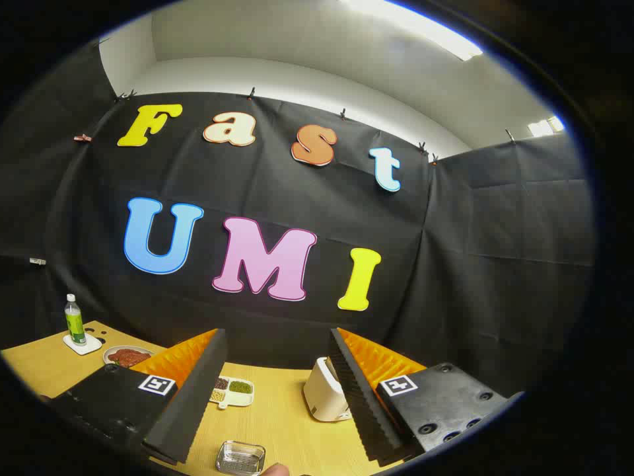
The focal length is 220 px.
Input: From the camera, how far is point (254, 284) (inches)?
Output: It's about 29.0 in away.
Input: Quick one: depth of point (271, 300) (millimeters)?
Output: I'd say 752 mm.
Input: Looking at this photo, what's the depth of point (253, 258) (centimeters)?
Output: Looks like 74.8 cm.
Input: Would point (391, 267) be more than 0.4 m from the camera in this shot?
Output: yes
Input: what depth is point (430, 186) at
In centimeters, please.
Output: Point (430, 186) sits about 116.7 cm away.
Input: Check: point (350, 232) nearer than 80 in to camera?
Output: yes
